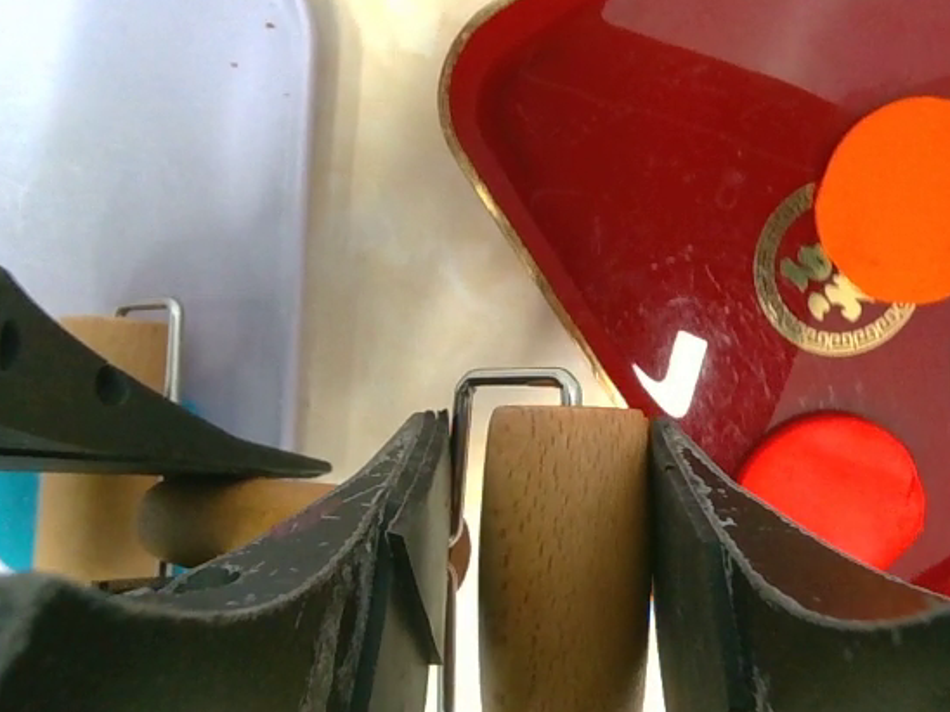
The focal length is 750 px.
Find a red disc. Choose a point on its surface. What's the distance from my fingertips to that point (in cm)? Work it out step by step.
Where the fingertips would meet: pixel (550, 432), depth ≈ 14.9 cm
Red disc: pixel (831, 485), depth ≈ 23.8 cm
Ahead = object depth - fingertip depth = 23.8 - 14.9 = 8.9 cm
Right of the fingertips ≈ 8.7 cm
Down from the fingertips ≈ 2.9 cm
Distance = √(ahead² + right² + down²) = √(8.9² + 8.7² + 2.9²) = 12.8 cm
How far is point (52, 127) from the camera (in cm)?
22.2
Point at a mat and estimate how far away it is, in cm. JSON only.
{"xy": [78, 116], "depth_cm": 22.2}
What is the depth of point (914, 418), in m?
0.243
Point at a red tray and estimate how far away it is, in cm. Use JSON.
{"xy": [616, 220], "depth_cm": 23.3}
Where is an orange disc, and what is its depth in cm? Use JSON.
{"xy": [914, 196], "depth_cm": 23.0}
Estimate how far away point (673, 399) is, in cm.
24.0
